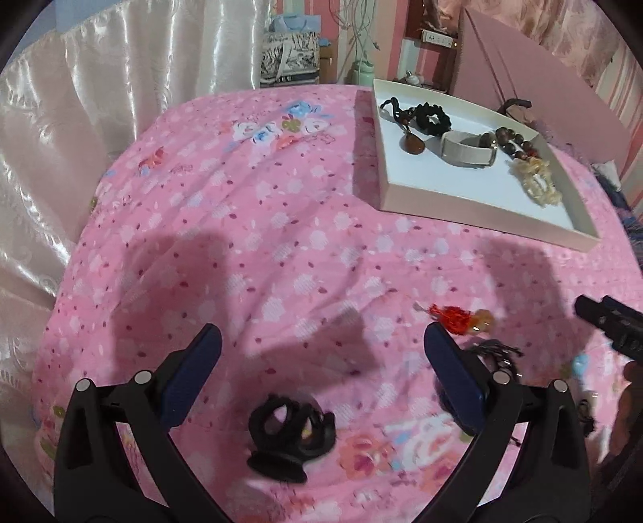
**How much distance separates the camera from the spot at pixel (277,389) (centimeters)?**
approximately 14cm

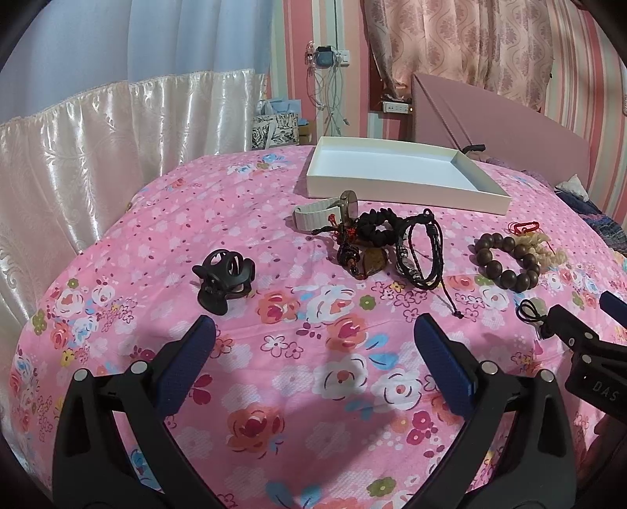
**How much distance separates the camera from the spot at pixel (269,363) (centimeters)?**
approximately 15cm

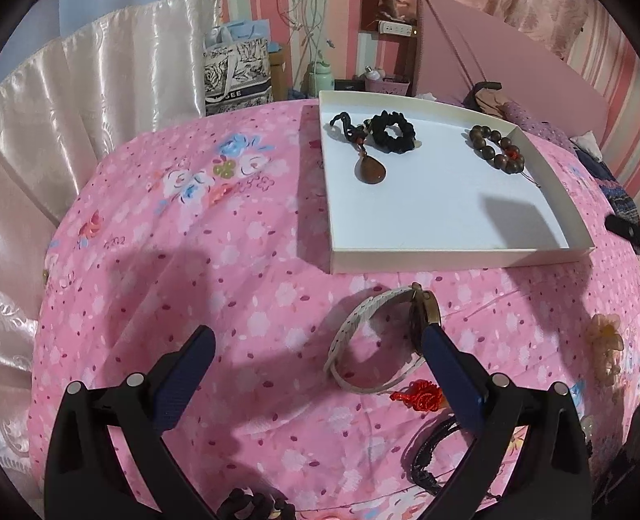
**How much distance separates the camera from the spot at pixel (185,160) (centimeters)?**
approximately 24cm

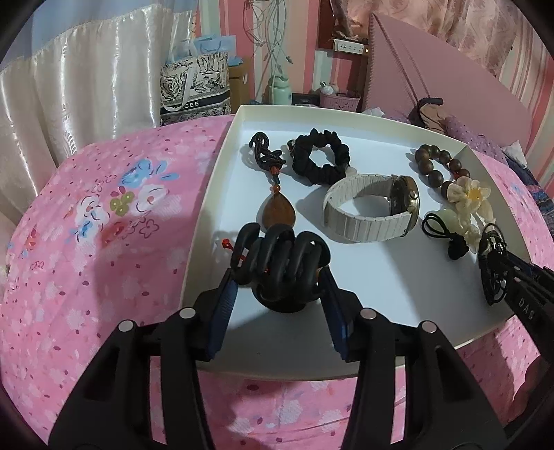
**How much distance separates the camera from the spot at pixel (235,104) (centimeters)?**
approximately 72cm

